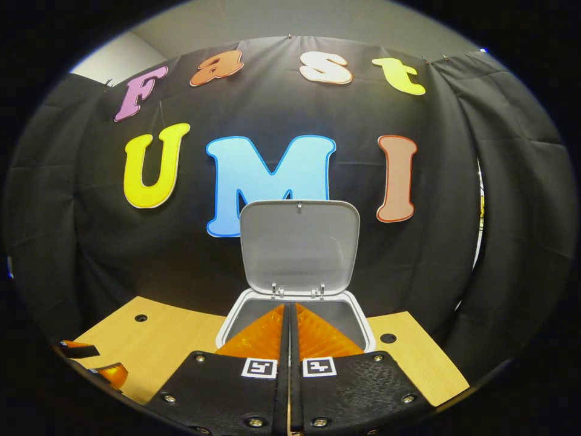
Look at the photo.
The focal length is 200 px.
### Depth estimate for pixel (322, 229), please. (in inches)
11.2 inches.

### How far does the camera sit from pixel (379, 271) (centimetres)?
52.7 centimetres.

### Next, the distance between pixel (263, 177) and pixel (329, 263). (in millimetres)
281 millimetres.

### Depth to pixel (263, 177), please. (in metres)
0.455 metres.

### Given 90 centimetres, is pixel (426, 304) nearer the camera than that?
Yes.

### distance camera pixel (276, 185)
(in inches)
18.0 inches.

